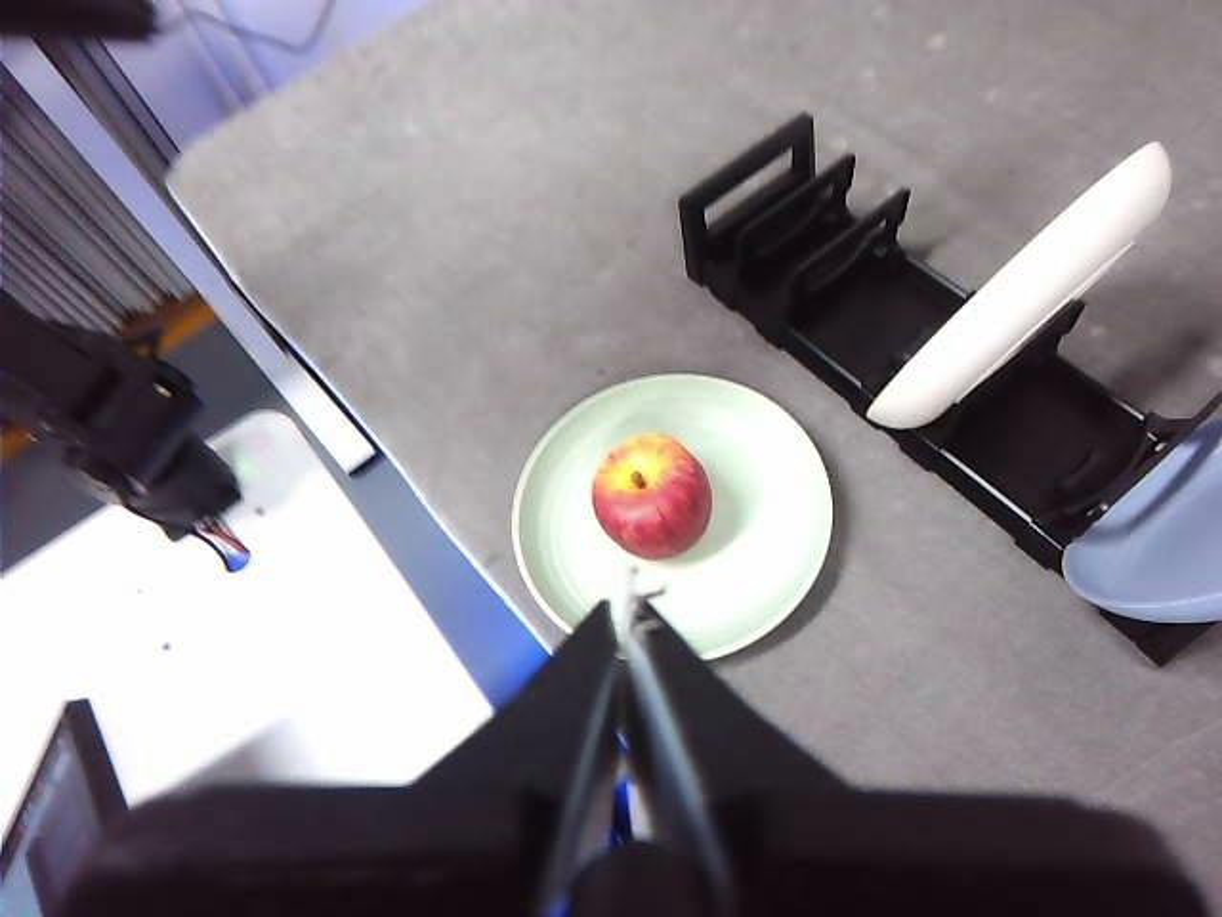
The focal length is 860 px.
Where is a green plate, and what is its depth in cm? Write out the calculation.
Location: (732, 587)
Opposite edges: (520, 479), (827, 542)
Span in the image = √((827 − 520)² + (542 − 479)²) = 313 px
Actual span ≈ 19.8 cm
Distance from the camera = focal length × actual span / span in the image = 860 × 19.8 / 313 = 54.4 cm
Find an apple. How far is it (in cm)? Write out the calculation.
Location: (652, 495)
Opposite edges: (609, 452), (696, 540)
Span in the image = √((696 − 609)² + (540 − 452)²) = 124 px
Actual span ≈ 7.4 cm
Distance from the camera = focal length × actual span / span in the image = 860 × 7.4 / 124 = 51.3 cm
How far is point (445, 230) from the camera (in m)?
0.720
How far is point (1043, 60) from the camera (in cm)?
71.9
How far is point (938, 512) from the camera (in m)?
0.537
